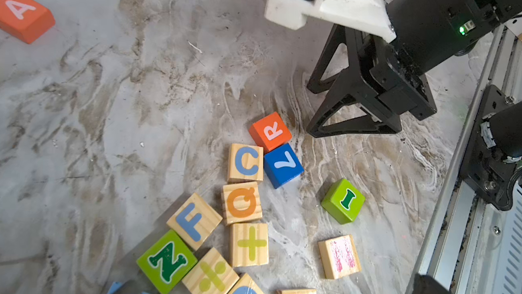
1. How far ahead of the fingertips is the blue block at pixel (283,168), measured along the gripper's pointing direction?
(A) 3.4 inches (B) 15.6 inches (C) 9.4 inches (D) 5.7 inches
(D) 5.7 inches
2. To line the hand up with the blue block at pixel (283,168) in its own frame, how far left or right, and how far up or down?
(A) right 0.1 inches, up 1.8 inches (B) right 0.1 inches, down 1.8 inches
(B) right 0.1 inches, down 1.8 inches
